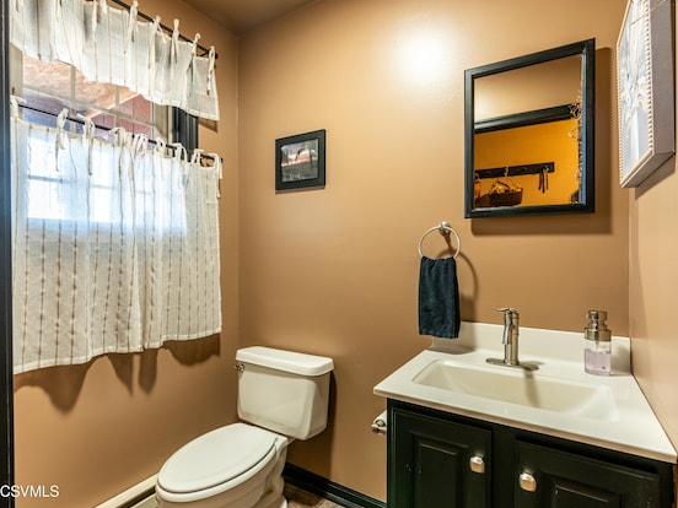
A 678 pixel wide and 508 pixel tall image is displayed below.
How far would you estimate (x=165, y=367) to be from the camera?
1.78 m

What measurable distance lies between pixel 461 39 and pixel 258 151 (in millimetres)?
1156

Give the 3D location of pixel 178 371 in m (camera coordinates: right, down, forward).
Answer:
(-0.81, 0.59, 1.84)

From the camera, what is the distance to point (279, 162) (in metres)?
1.95

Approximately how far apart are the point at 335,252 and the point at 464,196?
0.65 m

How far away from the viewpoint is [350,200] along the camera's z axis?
1.72 metres

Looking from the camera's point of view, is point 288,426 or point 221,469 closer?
point 221,469

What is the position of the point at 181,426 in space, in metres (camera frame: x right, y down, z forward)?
(-0.80, 0.87, 1.85)

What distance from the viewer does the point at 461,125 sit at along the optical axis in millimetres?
1440

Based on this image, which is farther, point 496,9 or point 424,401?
point 496,9

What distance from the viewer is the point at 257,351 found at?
1.89 meters

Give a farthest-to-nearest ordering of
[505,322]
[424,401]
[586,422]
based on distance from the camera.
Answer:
[505,322]
[424,401]
[586,422]

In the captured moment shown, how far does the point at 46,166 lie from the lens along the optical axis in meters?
1.32

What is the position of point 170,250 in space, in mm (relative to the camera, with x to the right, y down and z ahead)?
(-797, -15, 1722)

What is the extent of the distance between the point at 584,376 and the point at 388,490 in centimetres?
71

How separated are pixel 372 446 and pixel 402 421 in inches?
28.6

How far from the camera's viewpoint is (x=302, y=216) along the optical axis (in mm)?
1877

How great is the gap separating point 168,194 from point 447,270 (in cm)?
130

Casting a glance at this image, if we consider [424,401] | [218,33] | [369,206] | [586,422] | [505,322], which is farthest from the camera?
[218,33]

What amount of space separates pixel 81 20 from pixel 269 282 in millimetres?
1363

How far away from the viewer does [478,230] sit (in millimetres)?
1420

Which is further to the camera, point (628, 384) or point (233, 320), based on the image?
point (233, 320)

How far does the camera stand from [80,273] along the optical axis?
1.41m
